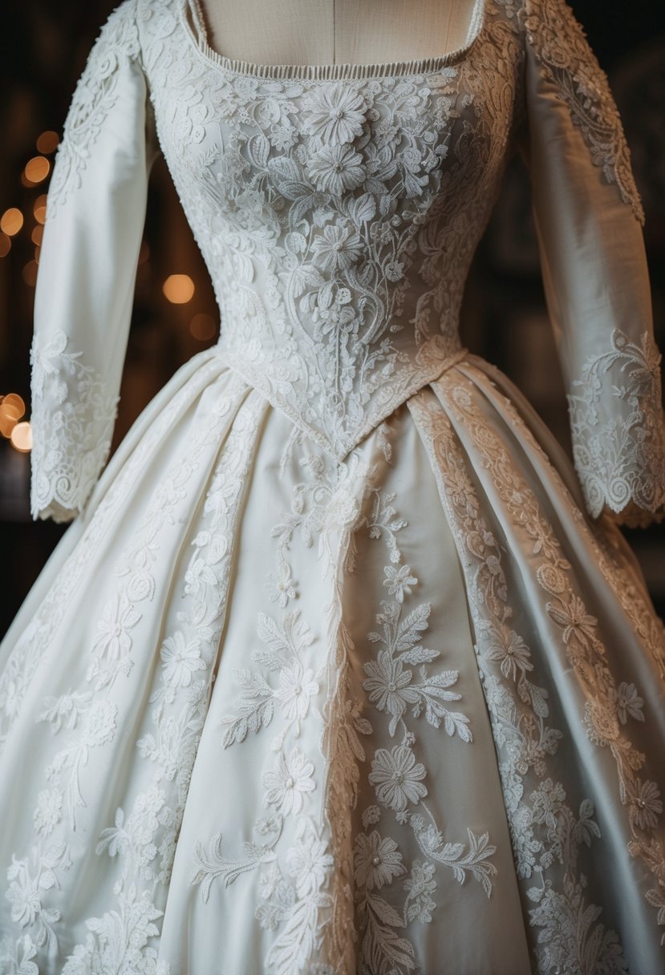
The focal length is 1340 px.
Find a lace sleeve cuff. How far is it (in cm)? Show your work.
Position in the image: (66, 428)
Edges: (63, 333), (66, 519)
Apparent span = √((66 - 63)² + (519 - 333)²) = 186 px
True span ≈ 17.5 cm
Depth = focal length · true span / apparent span = 1340 · 17.5 / 186 = 126.1 cm
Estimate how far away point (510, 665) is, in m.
1.07
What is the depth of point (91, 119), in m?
1.26
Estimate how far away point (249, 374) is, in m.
1.20
